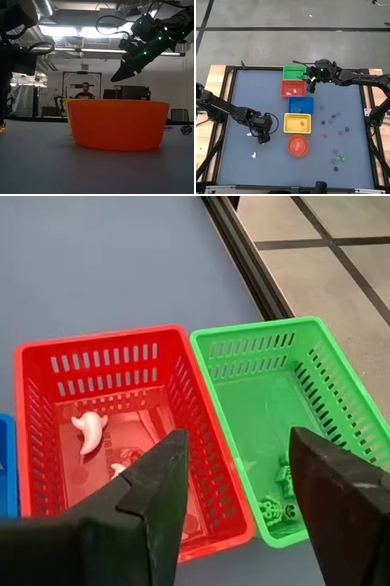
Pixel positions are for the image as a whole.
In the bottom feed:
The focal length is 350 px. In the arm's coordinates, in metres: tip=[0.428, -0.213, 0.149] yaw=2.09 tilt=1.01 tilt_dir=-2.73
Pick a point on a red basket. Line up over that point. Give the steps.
Red basket: pixel (118, 430)
Spot straight below the gripper: (180, 554)
Error right in the picture ≈ -0.050 m
Error up in the picture ≈ 0.084 m
Picture right, in the arm's axes = (cos(yaw), sin(yaw)) = (cos(2.09), sin(2.09)) = (-0.496, 0.868)
Picture up, in the arm's axes = (-sin(yaw), cos(yaw)) = (-0.868, -0.496)
Move = error right · picture right + error up · picture up = -0.050 · (-0.496, 0.868) + 0.084 · (-0.868, -0.496) = (-0.048, -0.085) m
Goal = tip + move = (0.428, -0.213) + (-0.048, -0.085) = (0.380, -0.298) m
Length of the move = √((-0.048)² + (-0.085)²) = 0.098 m
Already lined up (within 0.02 m)? 0.098 ≥ 0.02, so no
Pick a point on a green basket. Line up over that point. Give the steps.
Green basket: pixel (302, 402)
Spot straight below the gripper: (180, 554)
Error right in the picture ≈ 0.100 m
Error up in the picture ≈ 0.125 m
Picture right, in the arm's axes = (cos(yaw), sin(yaw)) = (cos(2.09), sin(2.09)) = (-0.496, 0.868)
Picture up, in the arm's axes = (-sin(yaw), cos(yaw)) = (-0.868, -0.496)
Move = error right · picture right + error up · picture up = 0.100 · (-0.496, 0.868) + 0.125 · (-0.868, -0.496) = (-0.158, 0.025) m
Goal = tip + move = (0.428, -0.213) + (-0.158, 0.025) = (0.270, -0.188) m
Length of the move = √((-0.158)² + 0.025²) = 0.160 m
Already lined up (within 0.02 m)? 0.160 ≥ 0.02, so no
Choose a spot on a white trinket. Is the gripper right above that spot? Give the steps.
White trinket: pixel (89, 430)
Spot straight below the gripper: (180, 554)
Error right in the picture ≈ -0.069 m
Error up in the picture ≈ 0.076 m
Picture right, in the arm's axes = (cos(yaw), sin(yaw)) = (cos(2.09), sin(2.09)) = (-0.496, 0.868)
Picture up, in the arm's axes = (-sin(yaw), cos(yaw)) = (-0.868, -0.496)
Move = error right · picture right + error up · picture up = -0.069 · (-0.496, 0.868) + 0.076 · (-0.868, -0.496) = (-0.032, -0.098) m
Goal = tip + move = (0.428, -0.213) + (-0.032, -0.098) = (0.396, -0.311) m
Length of the move = √((-0.032)² + (-0.098)²) = 0.103 m
Lined up (within 0.02 m)? 0.103 ≥ 0.02, so no
